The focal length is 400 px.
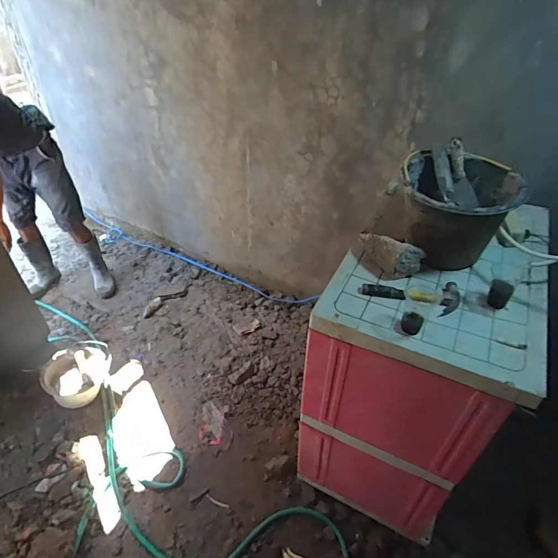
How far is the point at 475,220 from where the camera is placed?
2.830 feet

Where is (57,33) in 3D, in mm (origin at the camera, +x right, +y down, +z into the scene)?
(-1118, -1240, 2090)

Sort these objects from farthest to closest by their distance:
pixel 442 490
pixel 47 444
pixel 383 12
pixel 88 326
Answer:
pixel 88 326, pixel 47 444, pixel 383 12, pixel 442 490

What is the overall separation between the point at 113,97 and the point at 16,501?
6.126 feet

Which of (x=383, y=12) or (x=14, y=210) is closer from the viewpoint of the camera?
(x=383, y=12)

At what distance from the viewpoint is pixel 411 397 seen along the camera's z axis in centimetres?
91.7

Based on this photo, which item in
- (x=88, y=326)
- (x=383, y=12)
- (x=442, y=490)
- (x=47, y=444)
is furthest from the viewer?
(x=88, y=326)

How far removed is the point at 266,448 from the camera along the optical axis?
1.584 m

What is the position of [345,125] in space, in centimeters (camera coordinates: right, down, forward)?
(24.4, -55.6, 147.7)

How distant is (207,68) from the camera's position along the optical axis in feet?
5.461

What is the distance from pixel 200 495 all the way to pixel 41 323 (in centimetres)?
101.4

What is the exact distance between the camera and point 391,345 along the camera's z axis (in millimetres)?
833

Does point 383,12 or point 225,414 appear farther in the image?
point 225,414

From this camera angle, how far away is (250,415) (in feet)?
5.527

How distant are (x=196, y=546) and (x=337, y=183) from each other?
4.629 feet

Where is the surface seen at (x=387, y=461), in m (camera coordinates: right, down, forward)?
(0.304, 0.509, 1.099)

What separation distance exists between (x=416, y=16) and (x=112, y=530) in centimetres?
187.7

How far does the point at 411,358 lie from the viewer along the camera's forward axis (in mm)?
826

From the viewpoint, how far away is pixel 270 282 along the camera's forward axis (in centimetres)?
218.4

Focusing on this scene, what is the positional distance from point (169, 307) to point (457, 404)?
1.601 m

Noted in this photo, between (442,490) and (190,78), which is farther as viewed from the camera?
(190,78)

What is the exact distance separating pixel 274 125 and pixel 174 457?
4.471ft

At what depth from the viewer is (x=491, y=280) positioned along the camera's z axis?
95.4cm
